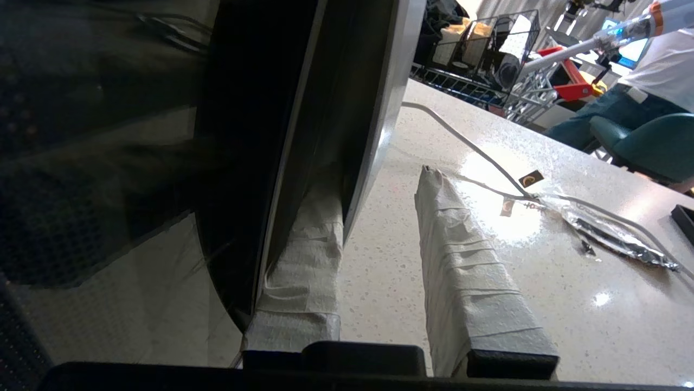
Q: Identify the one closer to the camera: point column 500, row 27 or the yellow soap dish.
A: I'd need a view that shows the yellow soap dish, and this one doesn't.
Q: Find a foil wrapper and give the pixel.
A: column 612, row 236
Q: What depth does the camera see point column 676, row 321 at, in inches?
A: Close to 15.0 inches.
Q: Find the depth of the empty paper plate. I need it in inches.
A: The camera can't see the empty paper plate from here.
